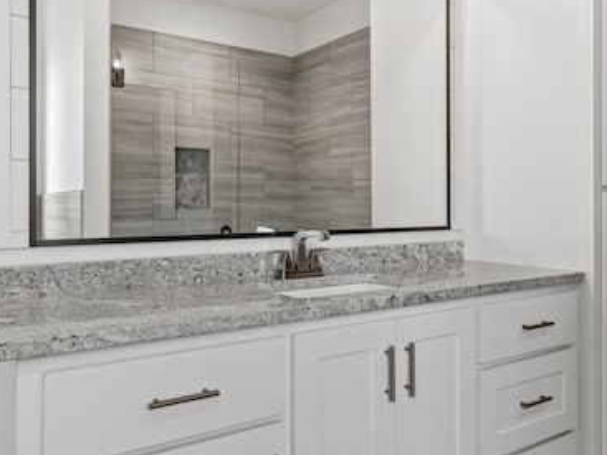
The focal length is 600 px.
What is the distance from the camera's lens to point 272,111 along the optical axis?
1.95m

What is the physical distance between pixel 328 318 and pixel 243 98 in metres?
0.83

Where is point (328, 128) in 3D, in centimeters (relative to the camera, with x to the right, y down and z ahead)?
(9, -34, 205)

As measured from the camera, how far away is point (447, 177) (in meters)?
2.31

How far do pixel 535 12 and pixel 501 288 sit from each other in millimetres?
999

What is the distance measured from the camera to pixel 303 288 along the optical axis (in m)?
1.79

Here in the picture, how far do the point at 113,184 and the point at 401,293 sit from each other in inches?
32.6

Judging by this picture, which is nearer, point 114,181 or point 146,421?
point 146,421

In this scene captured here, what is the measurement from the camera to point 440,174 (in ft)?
7.53

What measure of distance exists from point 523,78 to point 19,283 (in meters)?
1.68

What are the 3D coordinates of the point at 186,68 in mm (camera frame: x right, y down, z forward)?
(-339, -465, 1795)

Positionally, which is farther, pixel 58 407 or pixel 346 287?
pixel 346 287

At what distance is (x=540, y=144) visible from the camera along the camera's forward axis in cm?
199

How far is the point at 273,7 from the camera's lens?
6.44 feet

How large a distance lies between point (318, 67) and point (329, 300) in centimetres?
95

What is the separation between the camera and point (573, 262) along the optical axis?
6.20ft

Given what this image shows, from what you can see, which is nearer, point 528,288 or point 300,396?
point 300,396

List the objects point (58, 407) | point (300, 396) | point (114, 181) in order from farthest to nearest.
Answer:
point (114, 181) > point (300, 396) > point (58, 407)

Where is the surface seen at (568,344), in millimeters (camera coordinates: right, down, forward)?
(839, 372, 1841)

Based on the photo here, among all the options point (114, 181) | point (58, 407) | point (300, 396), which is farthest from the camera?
point (114, 181)

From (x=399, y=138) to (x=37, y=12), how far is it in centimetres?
123

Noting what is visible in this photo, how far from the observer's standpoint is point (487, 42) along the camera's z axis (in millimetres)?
2201

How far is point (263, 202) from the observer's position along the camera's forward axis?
1923 millimetres
